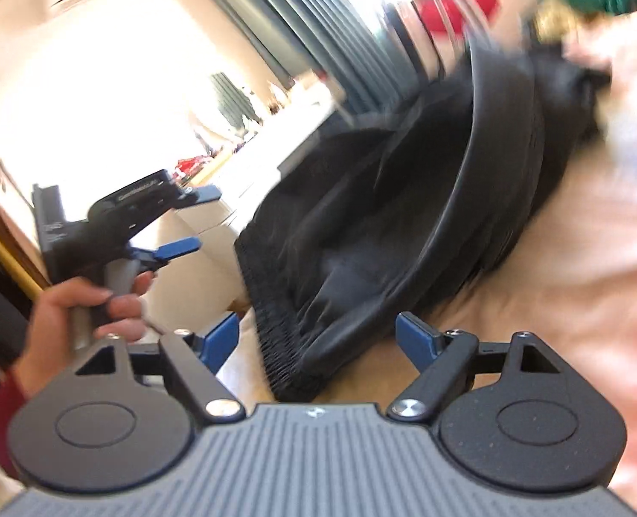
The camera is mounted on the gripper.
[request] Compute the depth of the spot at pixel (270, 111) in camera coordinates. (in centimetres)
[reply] 175.3 cm, roughly.
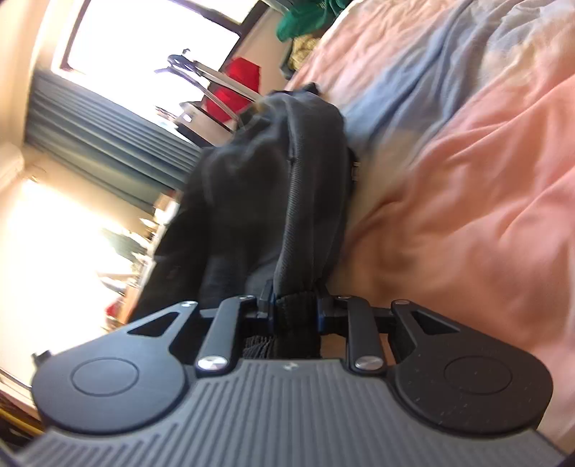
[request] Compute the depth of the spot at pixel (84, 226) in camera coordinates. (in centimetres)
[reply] 156.4 cm, roughly.
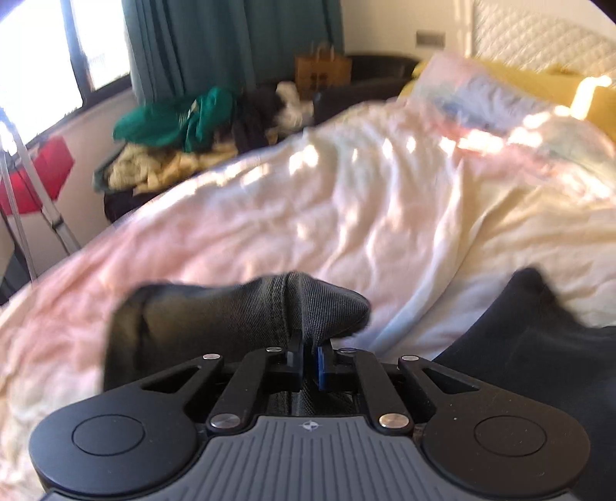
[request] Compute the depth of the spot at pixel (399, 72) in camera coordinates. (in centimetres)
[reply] 115.1 cm, roughly.
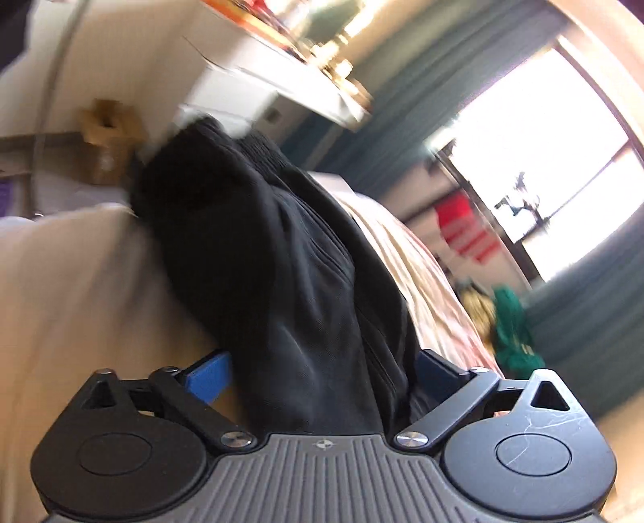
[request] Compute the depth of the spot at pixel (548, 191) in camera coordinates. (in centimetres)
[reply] 150.8 cm, roughly.
